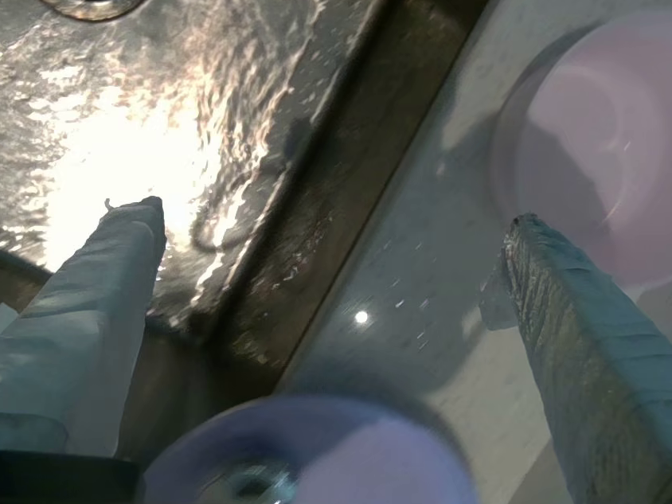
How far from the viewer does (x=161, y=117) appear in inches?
17.49

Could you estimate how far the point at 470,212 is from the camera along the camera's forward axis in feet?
0.919

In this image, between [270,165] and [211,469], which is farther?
[270,165]

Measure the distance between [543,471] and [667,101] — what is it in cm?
21.6

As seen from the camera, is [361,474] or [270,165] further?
[270,165]

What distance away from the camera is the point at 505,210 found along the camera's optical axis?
0.276m

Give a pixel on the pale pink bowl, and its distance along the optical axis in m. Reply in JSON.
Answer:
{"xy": [641, 140], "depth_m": 0.290}

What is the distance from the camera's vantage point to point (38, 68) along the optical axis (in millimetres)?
413

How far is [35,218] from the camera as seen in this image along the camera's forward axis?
0.437 metres

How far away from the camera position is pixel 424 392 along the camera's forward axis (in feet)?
0.954

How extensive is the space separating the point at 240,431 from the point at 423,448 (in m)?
0.101

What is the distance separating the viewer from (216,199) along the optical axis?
46.9 centimetres

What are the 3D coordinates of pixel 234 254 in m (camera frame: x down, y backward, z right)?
(0.002, -0.485, -0.098)

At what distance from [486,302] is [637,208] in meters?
0.096

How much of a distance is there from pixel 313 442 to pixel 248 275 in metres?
0.223

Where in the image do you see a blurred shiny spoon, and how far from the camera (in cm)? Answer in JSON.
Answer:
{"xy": [251, 485], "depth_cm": 27.0}

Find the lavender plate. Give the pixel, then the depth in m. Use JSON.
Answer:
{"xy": [330, 459], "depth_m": 0.287}

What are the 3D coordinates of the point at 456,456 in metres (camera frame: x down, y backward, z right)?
(0.116, -0.299, 0.068)

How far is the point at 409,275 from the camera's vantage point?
0.281m
